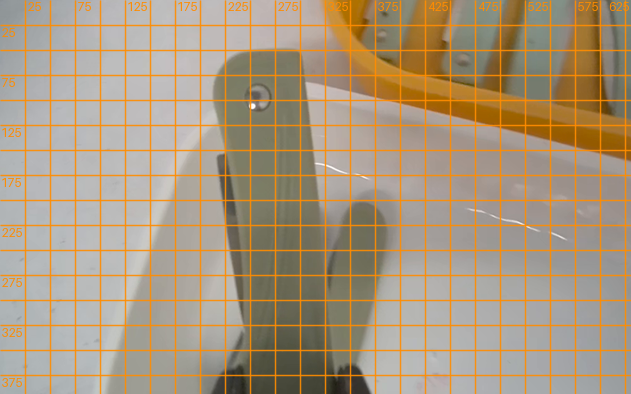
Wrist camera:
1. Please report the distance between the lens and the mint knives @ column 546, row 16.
8.2 inches
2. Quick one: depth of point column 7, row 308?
9.1 inches
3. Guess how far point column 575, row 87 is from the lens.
8.3 inches
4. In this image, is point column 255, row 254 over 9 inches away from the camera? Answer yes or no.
No
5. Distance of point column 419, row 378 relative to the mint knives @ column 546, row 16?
6.8 inches
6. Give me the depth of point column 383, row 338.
7.9 inches
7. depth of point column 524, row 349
7.6 inches
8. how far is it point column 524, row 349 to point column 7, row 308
10.3 inches
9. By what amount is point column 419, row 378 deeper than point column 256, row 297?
4.2 inches
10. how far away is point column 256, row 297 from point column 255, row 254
0.3 inches
